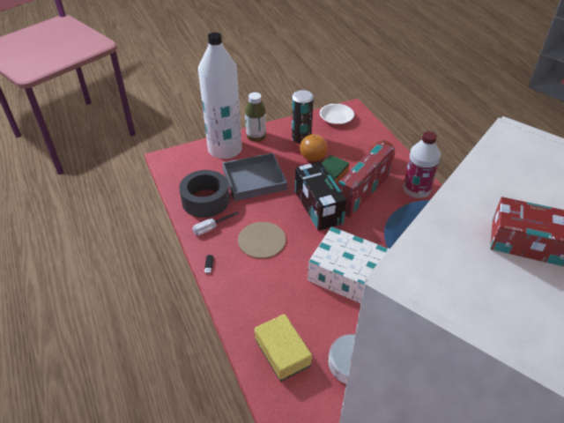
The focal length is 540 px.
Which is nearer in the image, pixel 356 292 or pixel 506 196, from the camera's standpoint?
pixel 506 196

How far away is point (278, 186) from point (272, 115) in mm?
1450

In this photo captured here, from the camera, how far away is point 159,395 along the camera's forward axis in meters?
1.624

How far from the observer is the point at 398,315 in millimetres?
533

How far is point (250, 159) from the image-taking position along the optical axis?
52.29 inches

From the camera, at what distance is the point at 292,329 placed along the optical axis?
96.1cm

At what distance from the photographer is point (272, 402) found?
35.65 inches

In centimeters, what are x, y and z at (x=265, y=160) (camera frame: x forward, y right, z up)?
(134.5, -4.1, 12.7)

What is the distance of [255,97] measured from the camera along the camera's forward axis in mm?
1334

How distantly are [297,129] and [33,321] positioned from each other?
1.142 metres

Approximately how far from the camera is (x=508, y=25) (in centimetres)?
334.0

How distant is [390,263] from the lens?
557mm

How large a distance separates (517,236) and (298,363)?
1.604 feet

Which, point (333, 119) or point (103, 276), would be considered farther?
point (103, 276)

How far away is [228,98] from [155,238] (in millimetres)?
981

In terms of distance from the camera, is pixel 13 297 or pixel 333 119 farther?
pixel 13 297

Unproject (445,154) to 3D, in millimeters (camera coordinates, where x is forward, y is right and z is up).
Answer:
(2439, 744, 259)
